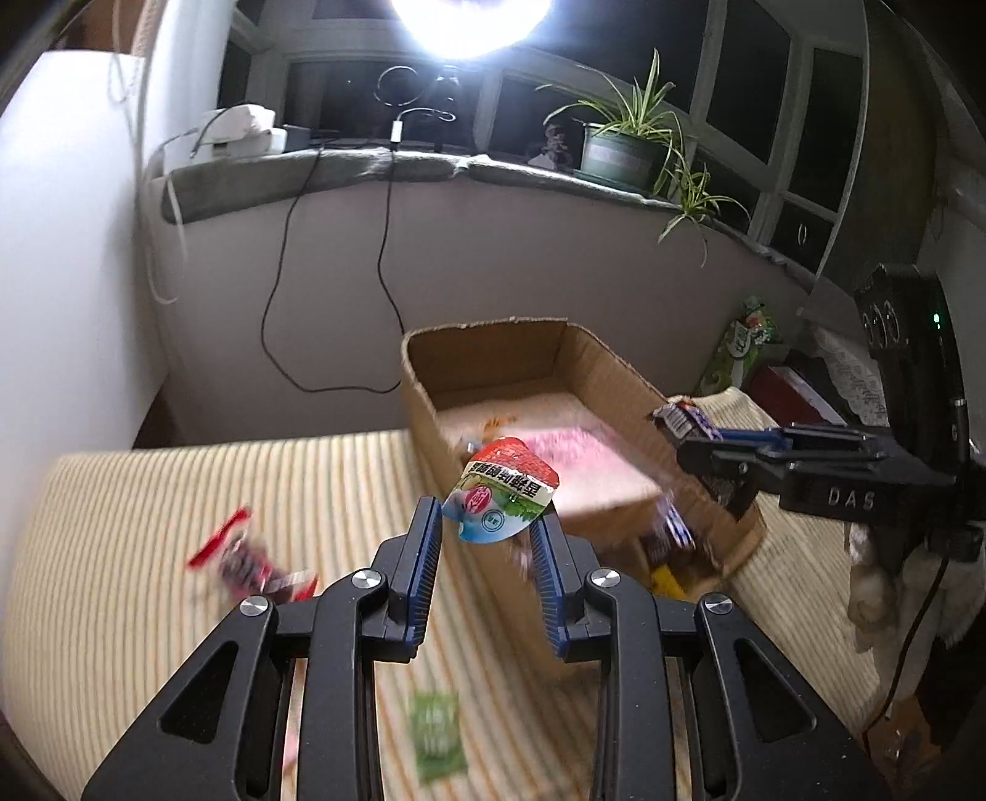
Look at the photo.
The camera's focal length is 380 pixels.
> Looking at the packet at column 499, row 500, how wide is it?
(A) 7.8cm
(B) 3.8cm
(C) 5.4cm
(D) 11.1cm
B
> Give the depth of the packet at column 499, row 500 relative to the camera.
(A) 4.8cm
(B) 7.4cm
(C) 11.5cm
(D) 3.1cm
C
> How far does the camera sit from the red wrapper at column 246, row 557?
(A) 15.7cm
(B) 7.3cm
A
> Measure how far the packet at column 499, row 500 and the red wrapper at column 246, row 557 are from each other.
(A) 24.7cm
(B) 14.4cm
B
